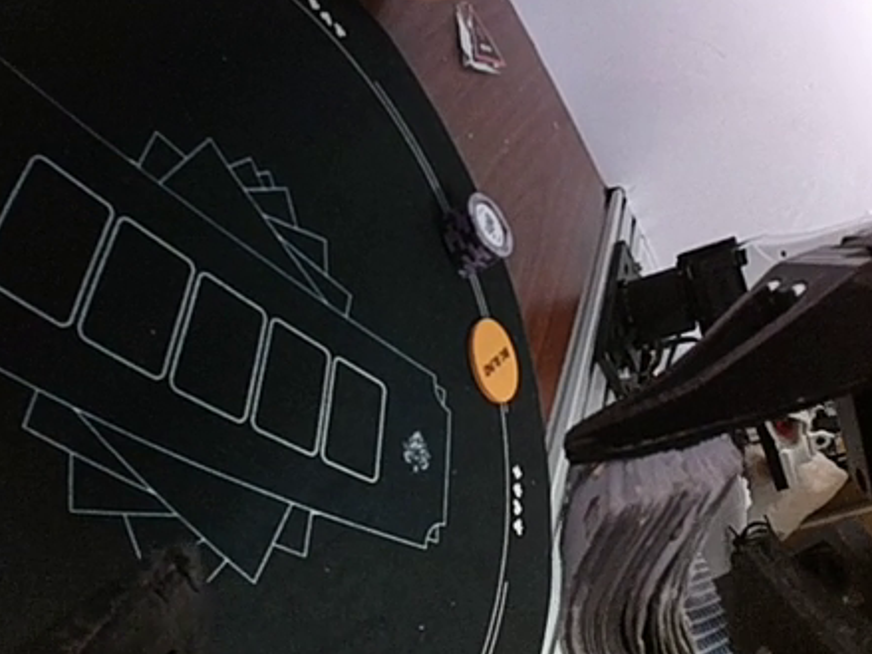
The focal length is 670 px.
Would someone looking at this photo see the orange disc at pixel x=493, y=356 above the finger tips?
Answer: yes
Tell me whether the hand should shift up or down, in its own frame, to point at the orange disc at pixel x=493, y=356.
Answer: down
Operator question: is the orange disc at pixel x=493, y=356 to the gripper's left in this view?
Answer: no
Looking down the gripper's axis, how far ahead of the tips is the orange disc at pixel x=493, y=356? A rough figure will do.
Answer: ~0.25 m
